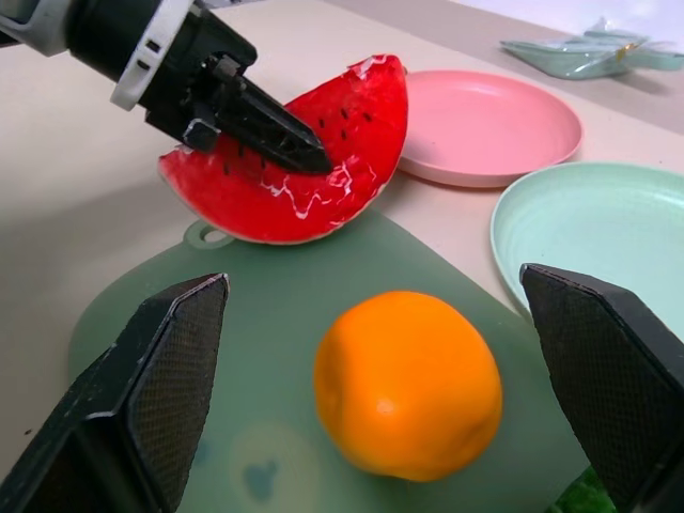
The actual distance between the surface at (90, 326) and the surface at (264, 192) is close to 12.3 centimeters.
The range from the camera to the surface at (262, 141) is 23.5 centimeters.
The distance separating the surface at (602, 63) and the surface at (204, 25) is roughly 49.3 centimeters.
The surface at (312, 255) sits 26.8 centimeters from the camera.
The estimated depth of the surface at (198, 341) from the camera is 8.0 centimeters.
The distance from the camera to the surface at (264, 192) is 25.4 centimeters.
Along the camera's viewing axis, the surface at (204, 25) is 20.0 centimeters out.
